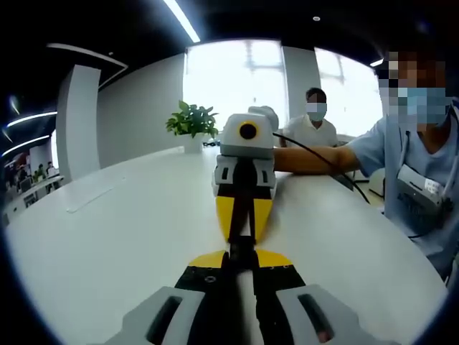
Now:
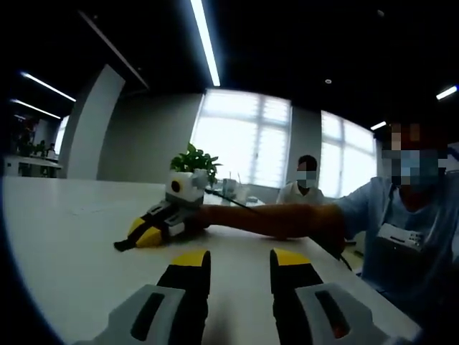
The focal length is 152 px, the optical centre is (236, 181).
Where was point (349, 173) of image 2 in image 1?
[354, 108]
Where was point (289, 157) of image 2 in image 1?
[288, 95]
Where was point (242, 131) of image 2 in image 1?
[235, 79]
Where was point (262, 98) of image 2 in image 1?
[248, 43]
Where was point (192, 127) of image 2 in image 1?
[181, 87]
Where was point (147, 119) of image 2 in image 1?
[134, 94]
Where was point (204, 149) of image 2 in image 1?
[196, 103]
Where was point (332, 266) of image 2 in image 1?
[356, 207]
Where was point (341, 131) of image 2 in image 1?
[339, 67]
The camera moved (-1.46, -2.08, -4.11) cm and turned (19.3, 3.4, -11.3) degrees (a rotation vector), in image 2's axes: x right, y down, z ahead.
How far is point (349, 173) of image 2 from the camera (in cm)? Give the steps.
In image 1: (354, 108)
Lens distortion: too large to triangulate
Estimated depth ~ 240.5 cm
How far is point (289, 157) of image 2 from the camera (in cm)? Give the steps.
In image 1: (288, 95)
Lens distortion: too large to triangulate
Estimated depth ~ 243.0 cm
